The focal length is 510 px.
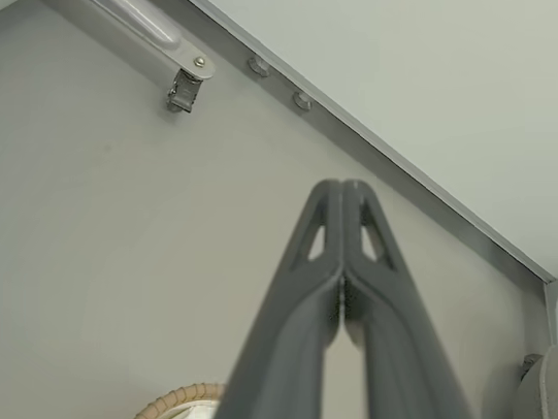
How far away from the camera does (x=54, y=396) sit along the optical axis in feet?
1.569

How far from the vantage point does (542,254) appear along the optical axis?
886 mm

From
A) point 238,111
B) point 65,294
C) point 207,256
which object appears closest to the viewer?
point 65,294

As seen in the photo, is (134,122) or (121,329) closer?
(121,329)

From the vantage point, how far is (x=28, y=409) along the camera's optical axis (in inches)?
18.24

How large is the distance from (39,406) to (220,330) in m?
0.199

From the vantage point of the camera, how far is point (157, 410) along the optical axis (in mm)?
349

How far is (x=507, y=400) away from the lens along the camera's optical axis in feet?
2.563

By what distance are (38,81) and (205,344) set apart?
1.265ft

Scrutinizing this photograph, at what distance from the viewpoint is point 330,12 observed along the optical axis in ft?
2.349

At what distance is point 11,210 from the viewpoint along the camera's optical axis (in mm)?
547

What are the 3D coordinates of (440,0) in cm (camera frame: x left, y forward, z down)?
(-22.0, 65.5, -28.5)

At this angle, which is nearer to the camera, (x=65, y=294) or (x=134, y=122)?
(x=65, y=294)

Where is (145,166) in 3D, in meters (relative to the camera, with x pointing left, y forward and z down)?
(0.170, 0.665, -0.056)

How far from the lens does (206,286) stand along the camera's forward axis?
24.34 inches

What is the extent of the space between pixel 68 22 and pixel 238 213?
14.13 inches

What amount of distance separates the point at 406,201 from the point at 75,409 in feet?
2.120

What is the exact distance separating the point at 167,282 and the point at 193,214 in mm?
105

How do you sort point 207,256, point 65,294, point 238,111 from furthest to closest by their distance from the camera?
point 238,111
point 207,256
point 65,294

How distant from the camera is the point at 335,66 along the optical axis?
0.768 meters

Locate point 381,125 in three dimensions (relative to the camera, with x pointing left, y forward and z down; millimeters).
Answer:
(-170, 813, -140)

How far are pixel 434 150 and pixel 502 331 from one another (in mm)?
359

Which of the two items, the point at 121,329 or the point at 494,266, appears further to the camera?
the point at 494,266
